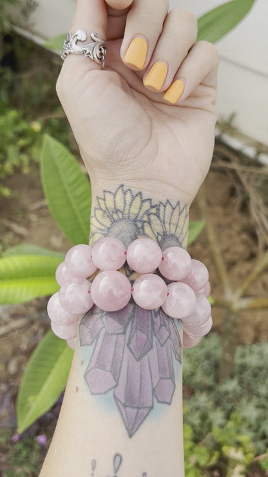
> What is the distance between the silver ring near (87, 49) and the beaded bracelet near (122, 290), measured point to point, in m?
Estimated: 0.13 m.
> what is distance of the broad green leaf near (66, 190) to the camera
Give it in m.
Estimated at 0.42 m.
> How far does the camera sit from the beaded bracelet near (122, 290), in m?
That's 0.27 m.
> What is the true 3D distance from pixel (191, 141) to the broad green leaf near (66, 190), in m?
roughly 0.14 m
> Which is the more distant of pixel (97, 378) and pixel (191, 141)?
pixel (191, 141)
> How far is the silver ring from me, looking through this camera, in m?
It's roughly 0.28 m from the lens.
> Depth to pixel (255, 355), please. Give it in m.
The camera is 0.48 m from pixel (255, 355).
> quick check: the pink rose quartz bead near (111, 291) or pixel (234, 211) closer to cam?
The pink rose quartz bead near (111, 291) is nearer.
